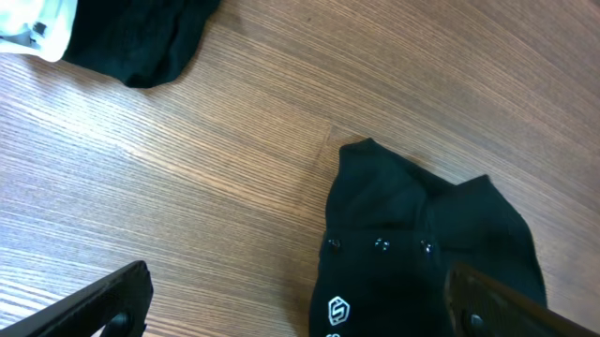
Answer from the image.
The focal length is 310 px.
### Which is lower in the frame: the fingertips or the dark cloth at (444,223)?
the fingertips

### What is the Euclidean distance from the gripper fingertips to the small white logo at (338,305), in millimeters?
177 mm

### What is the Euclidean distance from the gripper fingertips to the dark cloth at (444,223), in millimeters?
226 mm

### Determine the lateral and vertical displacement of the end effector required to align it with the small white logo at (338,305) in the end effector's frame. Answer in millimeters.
right by 32 mm and down by 139 mm

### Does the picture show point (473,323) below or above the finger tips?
below

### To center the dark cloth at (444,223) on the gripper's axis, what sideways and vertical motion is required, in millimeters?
right by 132 mm and down by 94 mm

